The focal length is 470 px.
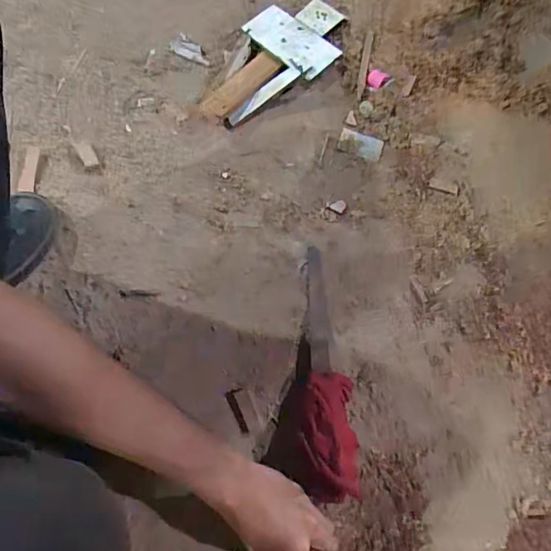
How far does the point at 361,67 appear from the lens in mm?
626

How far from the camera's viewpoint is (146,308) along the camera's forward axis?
563 mm

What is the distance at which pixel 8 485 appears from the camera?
369 millimetres

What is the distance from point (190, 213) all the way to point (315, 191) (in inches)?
6.28

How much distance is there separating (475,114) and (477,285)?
22.1 cm

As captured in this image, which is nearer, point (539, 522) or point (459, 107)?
point (539, 522)

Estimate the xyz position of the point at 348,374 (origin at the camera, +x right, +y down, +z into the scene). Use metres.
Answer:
(0.083, 0.113, 0.539)

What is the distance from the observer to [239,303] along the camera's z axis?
0.561 metres

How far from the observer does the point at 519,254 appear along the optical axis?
0.555 metres

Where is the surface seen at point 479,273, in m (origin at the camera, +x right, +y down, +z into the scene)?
(0.240, -0.002, 0.556)

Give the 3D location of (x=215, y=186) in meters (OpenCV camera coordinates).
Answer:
(-0.075, -0.112, 0.600)

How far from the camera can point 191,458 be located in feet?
1.303

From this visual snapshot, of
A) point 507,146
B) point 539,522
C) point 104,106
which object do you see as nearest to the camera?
point 539,522

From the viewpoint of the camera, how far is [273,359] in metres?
0.547

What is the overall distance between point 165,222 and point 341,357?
0.270 metres

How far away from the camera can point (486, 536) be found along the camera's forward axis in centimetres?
50.4

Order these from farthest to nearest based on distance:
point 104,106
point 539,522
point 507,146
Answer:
point 104,106 → point 507,146 → point 539,522

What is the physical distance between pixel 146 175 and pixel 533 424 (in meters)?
0.543

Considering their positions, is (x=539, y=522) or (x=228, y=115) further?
(x=228, y=115)

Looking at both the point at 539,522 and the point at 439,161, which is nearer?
the point at 539,522

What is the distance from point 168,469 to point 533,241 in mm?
470

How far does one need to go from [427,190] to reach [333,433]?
1.032ft

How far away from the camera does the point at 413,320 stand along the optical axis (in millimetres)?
551
